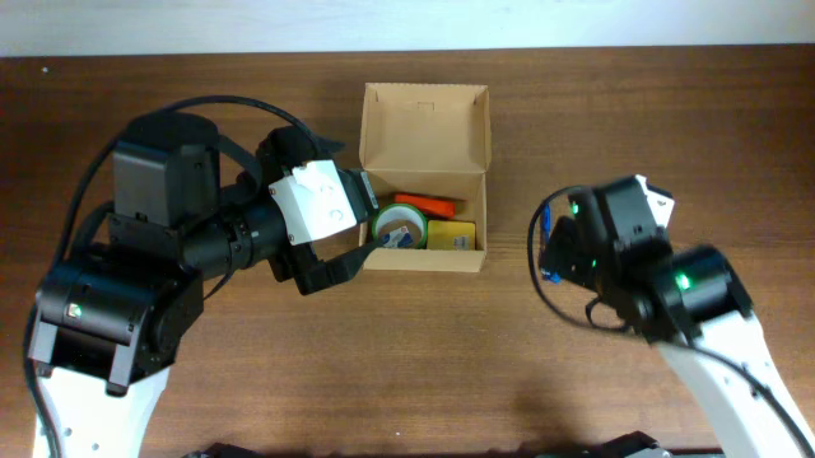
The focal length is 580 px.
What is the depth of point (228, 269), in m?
0.451
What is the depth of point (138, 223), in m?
0.382
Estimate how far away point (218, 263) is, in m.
0.436
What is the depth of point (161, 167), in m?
0.357
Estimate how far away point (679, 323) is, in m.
0.435
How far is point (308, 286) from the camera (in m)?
0.520
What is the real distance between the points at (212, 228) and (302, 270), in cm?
8.4
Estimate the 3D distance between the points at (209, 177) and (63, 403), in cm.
16.6
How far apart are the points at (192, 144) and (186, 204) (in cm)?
4.3
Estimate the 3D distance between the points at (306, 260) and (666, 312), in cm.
28.2
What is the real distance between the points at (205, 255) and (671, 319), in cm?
34.9
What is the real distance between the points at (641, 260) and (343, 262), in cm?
25.6
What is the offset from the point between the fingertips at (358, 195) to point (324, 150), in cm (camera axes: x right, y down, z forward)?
-3.1, -4.1, -1.8
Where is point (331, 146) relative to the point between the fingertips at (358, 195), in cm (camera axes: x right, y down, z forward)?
-2.3, -4.3, -2.2
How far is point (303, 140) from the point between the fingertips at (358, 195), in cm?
8.4
